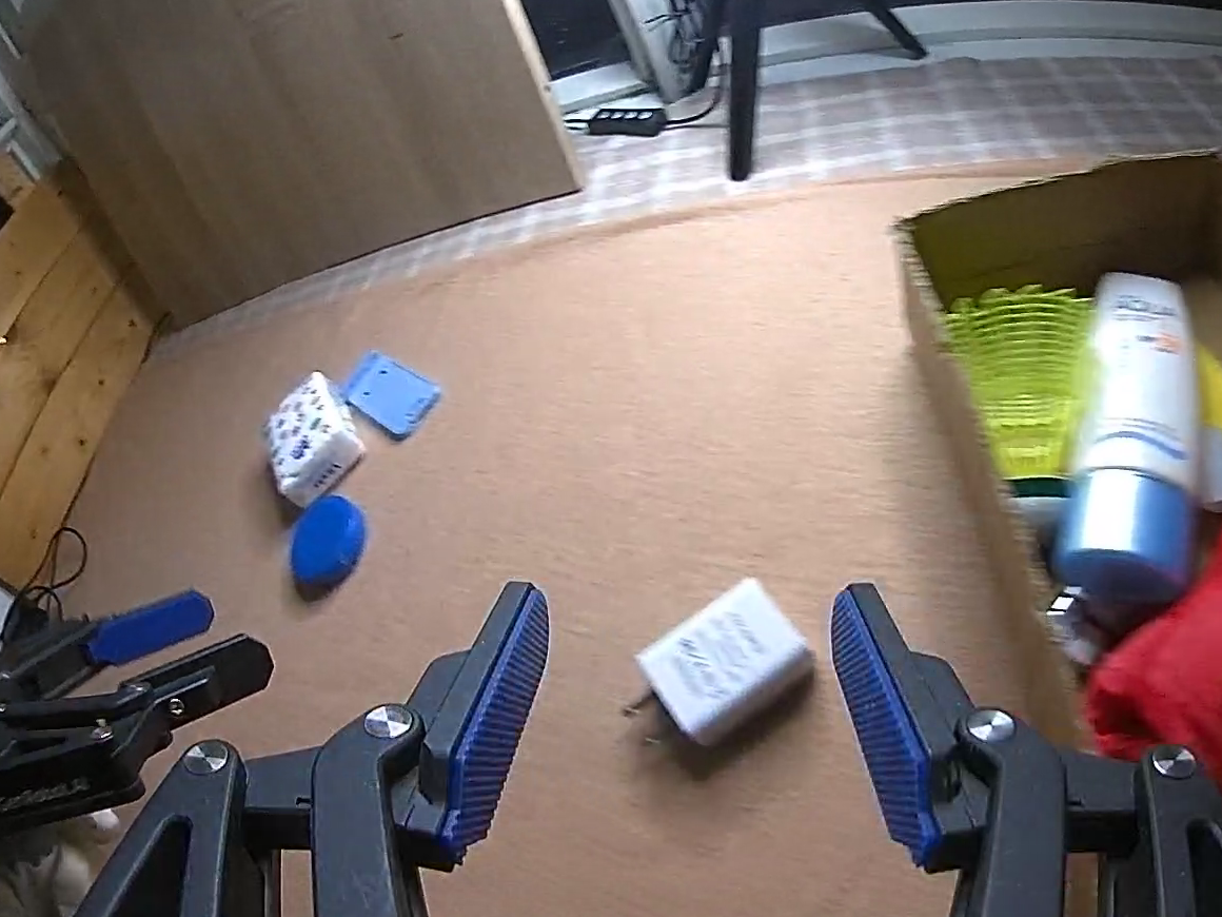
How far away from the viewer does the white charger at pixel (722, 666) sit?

19.2 centimeters

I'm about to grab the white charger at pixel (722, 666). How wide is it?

4.8 centimeters

